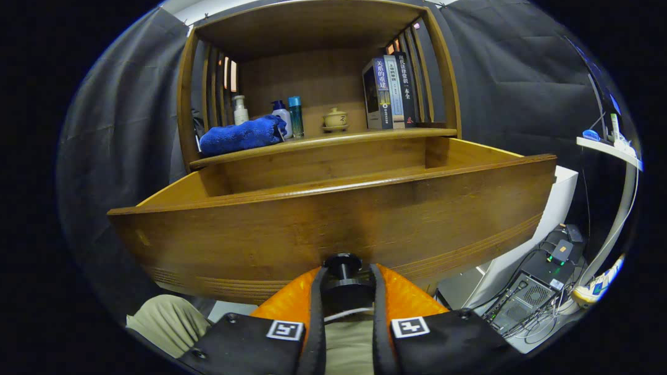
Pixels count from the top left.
drawer visible?
Yep.

Find a small lidded pot. Give the pixel, then the depth in inches.
x=336, y=118, 22.8 in

Find the blue towel and give the pixel.
x=241, y=134

